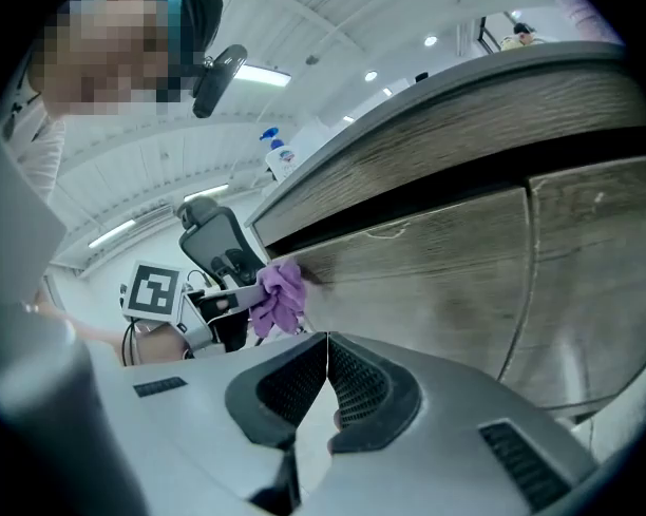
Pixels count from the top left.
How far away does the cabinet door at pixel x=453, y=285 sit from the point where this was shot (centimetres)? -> 13 cm.
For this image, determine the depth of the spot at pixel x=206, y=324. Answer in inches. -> 6 in.
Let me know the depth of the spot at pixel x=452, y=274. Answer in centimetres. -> 13 cm.
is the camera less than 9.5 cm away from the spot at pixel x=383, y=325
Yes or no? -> No.
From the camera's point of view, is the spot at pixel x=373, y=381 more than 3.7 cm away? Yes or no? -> Yes.
